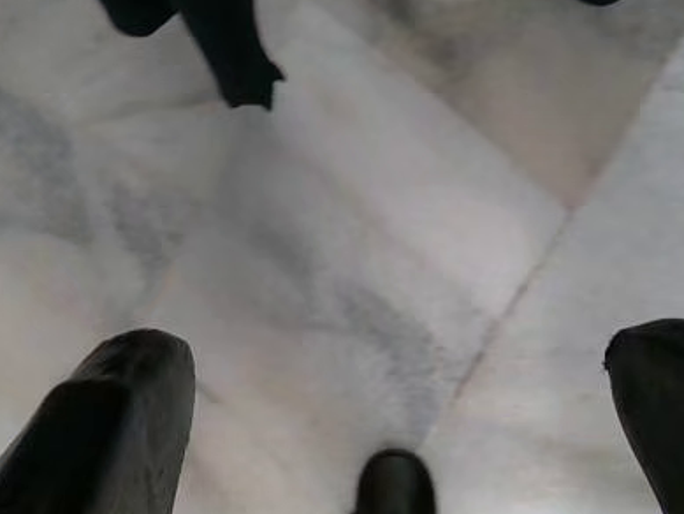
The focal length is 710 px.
**Question:** Range to pixel (271, 409)?
**Answer:** Close to 0.644m.

**Question:** What's the length of the vector from pixel (271, 409) to pixel (570, 194)?
**Answer:** Around 0.328m, point to point.

**Question:** What distance is pixel (412, 199) from the camera at?
**Answer:** Roughly 0.651m from the viewpoint.

**Question:** Tell me if pixel (431, 205) is nearer to the camera than 0.9m. Reply YES or NO.
**Answer:** YES

